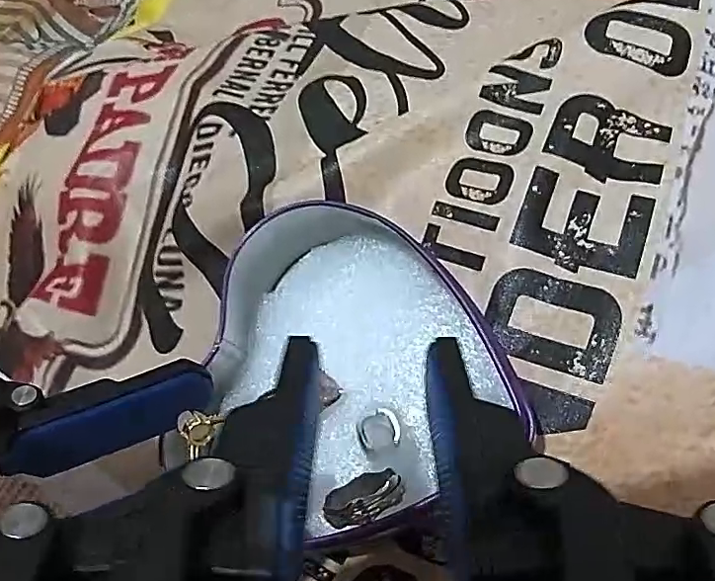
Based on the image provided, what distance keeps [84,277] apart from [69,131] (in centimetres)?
8.2

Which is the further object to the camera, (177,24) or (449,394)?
(177,24)

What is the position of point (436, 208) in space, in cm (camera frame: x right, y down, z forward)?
(2.6, -2.7, 19.8)

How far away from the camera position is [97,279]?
0.759ft

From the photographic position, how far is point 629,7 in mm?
200

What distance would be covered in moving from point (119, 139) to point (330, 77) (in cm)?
9.7

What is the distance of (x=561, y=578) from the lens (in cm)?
6.2

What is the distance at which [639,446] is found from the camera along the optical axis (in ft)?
0.48

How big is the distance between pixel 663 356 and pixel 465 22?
0.20 meters

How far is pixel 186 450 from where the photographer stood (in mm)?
166

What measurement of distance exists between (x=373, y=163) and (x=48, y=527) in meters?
0.16

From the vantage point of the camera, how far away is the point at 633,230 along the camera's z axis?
17.2 cm

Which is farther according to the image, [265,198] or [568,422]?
[265,198]

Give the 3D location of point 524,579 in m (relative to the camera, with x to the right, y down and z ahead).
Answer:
(0.021, 0.037, 0.069)

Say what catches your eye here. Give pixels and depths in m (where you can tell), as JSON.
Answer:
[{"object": "dark ring", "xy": [363, 499]}, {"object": "small silver ring", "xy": [380, 430]}, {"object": "printed bedspread", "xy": [581, 107], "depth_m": 0.190}]

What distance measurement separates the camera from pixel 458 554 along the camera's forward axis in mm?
74

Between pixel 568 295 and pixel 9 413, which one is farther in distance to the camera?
pixel 568 295

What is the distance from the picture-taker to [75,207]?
9.51 inches
